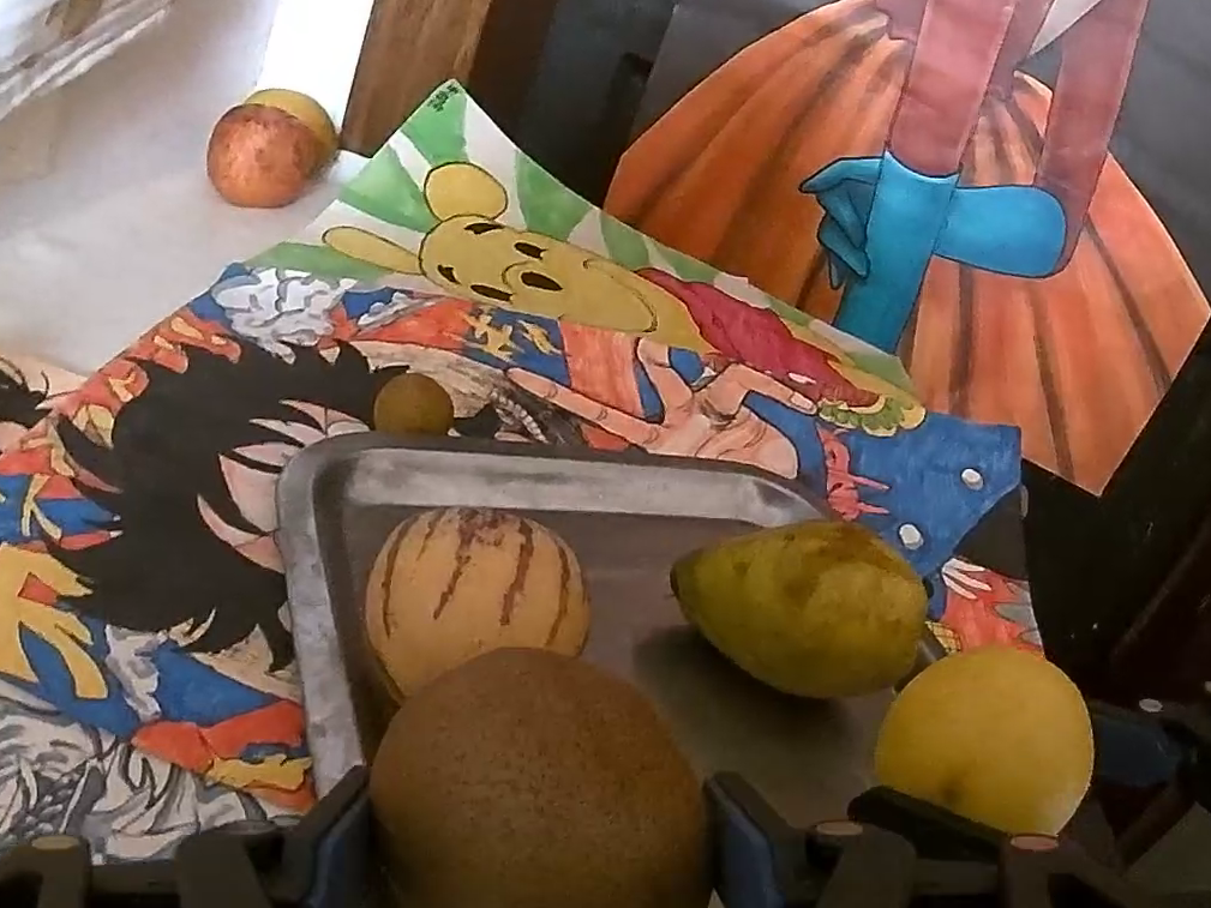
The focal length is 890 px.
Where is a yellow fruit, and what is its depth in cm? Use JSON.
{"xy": [983, 739], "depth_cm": 17.9}
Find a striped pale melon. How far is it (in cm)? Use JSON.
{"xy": [477, 599], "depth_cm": 18.8}
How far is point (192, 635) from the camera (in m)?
0.208
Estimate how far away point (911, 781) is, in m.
0.188
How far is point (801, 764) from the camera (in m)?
0.235
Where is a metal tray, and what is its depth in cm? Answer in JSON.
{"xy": [321, 605], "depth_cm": 21.5}
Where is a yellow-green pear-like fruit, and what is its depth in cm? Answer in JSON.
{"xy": [801, 605], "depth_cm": 23.2}
